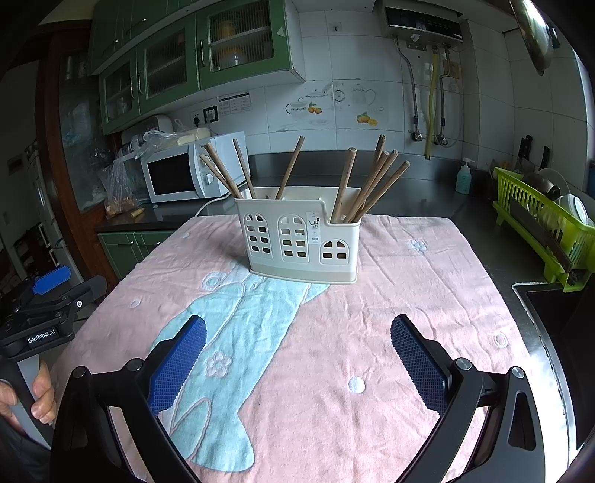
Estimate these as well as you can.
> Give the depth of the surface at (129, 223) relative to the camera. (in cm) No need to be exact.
82 cm.
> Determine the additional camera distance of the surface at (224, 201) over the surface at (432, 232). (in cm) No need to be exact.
34 cm.
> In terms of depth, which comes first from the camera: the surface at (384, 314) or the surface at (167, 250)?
The surface at (384, 314).
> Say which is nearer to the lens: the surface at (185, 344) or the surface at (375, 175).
The surface at (185, 344).
